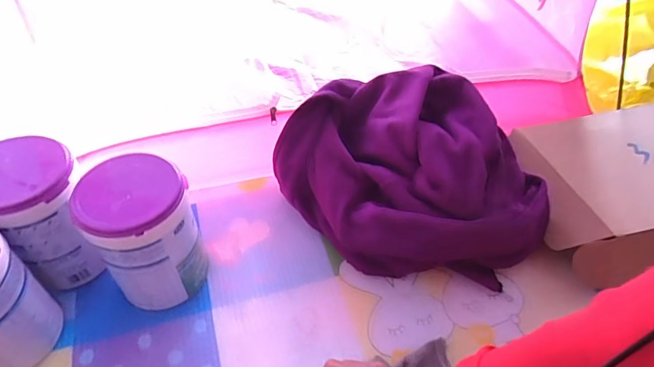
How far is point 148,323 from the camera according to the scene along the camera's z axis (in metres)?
0.61

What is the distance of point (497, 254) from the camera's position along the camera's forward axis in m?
0.61

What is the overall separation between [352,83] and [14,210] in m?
0.50

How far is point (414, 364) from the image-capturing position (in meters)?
0.57

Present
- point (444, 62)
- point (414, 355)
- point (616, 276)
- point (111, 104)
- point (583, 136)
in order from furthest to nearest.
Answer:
1. point (111, 104)
2. point (444, 62)
3. point (583, 136)
4. point (616, 276)
5. point (414, 355)

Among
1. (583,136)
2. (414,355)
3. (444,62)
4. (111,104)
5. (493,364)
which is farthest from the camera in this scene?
(111,104)

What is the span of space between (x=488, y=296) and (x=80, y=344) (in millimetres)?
581

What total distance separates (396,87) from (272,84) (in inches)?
14.88

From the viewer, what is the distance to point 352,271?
668 millimetres

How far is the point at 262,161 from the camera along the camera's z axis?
2.565ft

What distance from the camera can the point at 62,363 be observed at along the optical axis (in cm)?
56.7

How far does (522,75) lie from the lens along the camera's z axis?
2.772 feet

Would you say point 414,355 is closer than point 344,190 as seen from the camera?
Yes

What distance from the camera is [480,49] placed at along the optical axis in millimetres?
1113

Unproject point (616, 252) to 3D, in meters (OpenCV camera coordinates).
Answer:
(0.409, 0.098, 0.617)

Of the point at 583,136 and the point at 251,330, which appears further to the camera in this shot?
the point at 583,136

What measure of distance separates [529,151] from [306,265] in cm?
41.3

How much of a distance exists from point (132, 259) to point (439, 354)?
0.41 m

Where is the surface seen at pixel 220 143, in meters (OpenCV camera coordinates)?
(-0.179, -0.068, 0.733)

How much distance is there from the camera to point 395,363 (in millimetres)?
579

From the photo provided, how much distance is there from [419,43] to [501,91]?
314 mm

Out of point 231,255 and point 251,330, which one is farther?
point 231,255

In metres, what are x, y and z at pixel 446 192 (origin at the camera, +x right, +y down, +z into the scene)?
(0.163, 0.012, 0.595)
